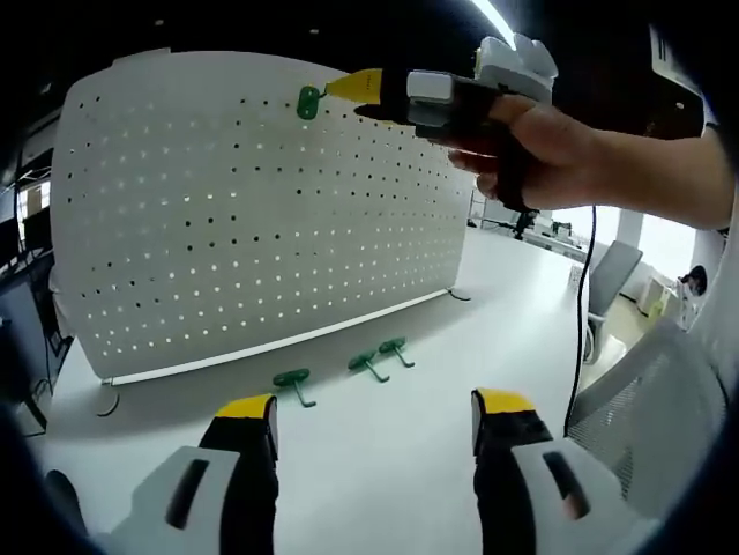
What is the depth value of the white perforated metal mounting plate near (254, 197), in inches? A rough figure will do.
9 in
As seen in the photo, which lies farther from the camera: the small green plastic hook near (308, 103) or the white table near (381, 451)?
the small green plastic hook
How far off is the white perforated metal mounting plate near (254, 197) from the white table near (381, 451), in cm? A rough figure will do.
29 cm
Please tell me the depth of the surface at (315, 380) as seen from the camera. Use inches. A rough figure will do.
11 in
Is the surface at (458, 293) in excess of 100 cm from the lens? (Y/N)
N
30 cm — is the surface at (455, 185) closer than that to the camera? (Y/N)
N
